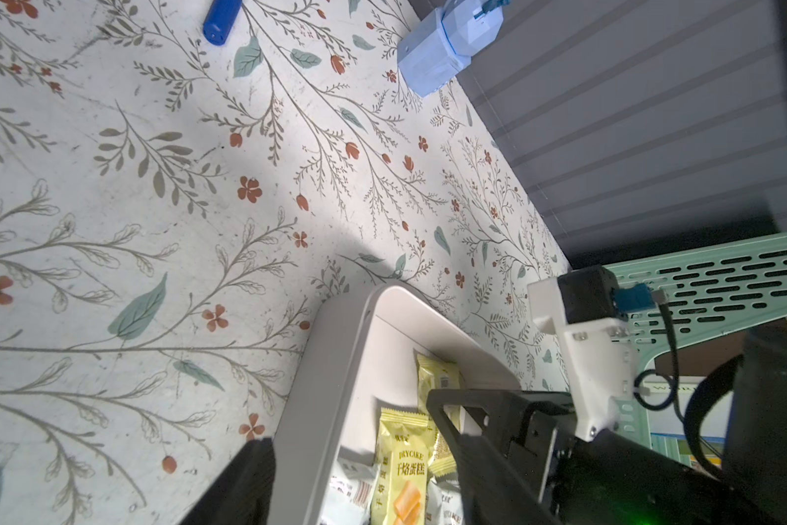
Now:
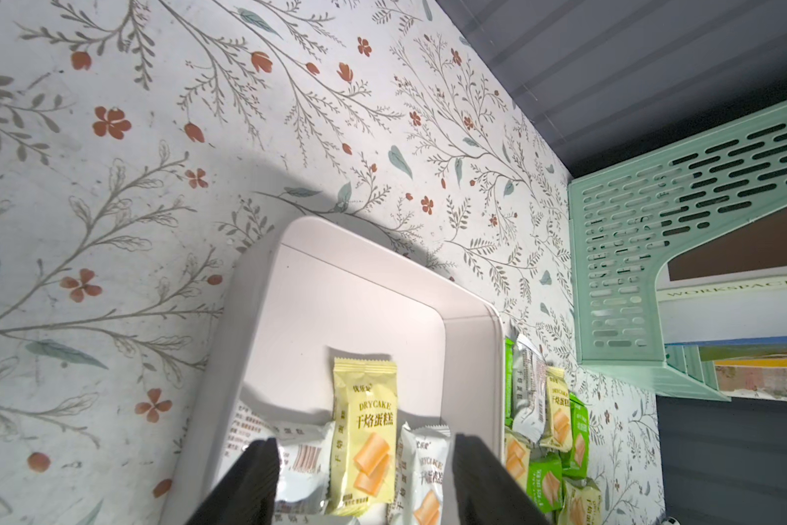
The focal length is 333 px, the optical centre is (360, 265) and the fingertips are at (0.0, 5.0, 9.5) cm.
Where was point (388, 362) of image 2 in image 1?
[419, 415]
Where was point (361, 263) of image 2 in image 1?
[419, 327]
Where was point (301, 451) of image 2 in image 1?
[360, 486]
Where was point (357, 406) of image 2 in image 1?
[397, 454]
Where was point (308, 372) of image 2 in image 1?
[361, 417]
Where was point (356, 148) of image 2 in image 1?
[412, 226]
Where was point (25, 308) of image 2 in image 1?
[177, 332]
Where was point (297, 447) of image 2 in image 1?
[357, 482]
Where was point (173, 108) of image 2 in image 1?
[290, 182]
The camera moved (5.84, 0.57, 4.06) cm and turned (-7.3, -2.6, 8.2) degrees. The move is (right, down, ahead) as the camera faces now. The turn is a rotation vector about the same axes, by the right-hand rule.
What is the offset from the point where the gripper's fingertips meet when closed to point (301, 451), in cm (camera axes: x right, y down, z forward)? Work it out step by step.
Same point in image 1: (360, 486)
Lens distortion: small
With the camera's turn undone = (360, 486) rotated by (7.3, 2.6, -8.2) degrees = (401, 427)
Parallax in x = 401 - 301 = 100 px
Pixels from centre = 401 - 360 = 41 px
Depth = (focal length * move right - pixels from centre * move ahead) / parallax = (333 * 5.84 - 41 * 4.06) / 100 = (1944.72 - 166.46) / 100 = 1778.26 / 100 = 17.8 cm
Right of the camera ~ -3.1 cm
Down from the camera ~ 9.4 cm
Offset = (right, down, depth) - fingertips = (-3.1, 9.4, 17.8) - (0.0, 5.0, 9.5) = (-3.1, 4.4, 8.3) cm
Between the fingers? no
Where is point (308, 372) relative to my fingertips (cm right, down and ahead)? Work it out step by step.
Same point in image 1: (361, 417)
Lens distortion: small
With the camera's turn undone = (361, 417) rotated by (7.3, 2.6, -8.2) degrees = (393, 366)
Parallax in x = 393 - 308 = 85 px
Pixels from centre = 393 - 360 = 33 px
Depth = (focal length * move right - pixels from centre * move ahead) / parallax = (333 * 5.84 - 33 * 4.06) / 85 = (1944.72 - 133.98) / 85 = 1810.74 / 85 = 21.3 cm
Right of the camera ~ -3.3 cm
Down from the camera ~ 6.4 cm
Offset = (right, down, depth) - fingertips = (-3.3, 6.4, 21.3) - (0.0, 5.0, 9.5) = (-3.3, 1.4, 11.8) cm
Between the fingers? no
